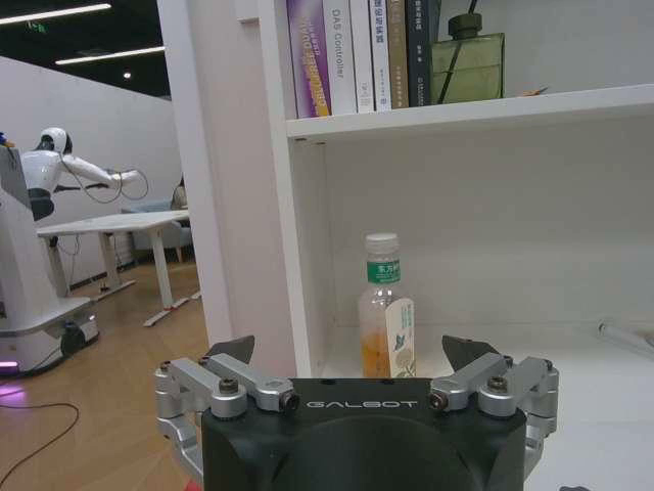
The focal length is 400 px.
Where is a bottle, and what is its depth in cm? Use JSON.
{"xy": [384, 309], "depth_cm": 48.4}
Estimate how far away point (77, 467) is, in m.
1.53
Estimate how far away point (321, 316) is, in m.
0.59
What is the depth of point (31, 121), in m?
3.71
